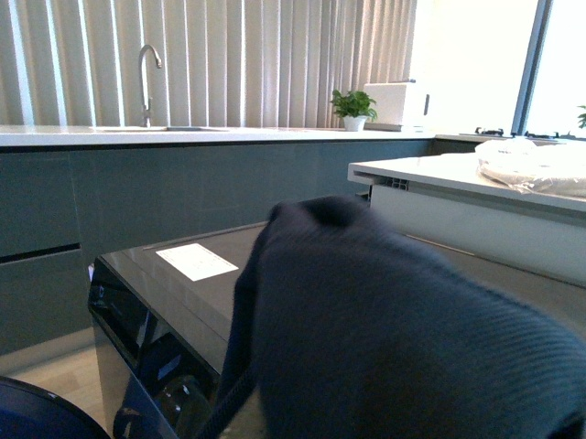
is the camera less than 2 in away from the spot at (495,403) No
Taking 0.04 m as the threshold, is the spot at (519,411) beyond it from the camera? Yes
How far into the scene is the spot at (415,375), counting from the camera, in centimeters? 6.7 cm
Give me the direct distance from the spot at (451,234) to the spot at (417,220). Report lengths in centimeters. 7.8 cm
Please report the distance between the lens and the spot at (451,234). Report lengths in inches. 28.3 in
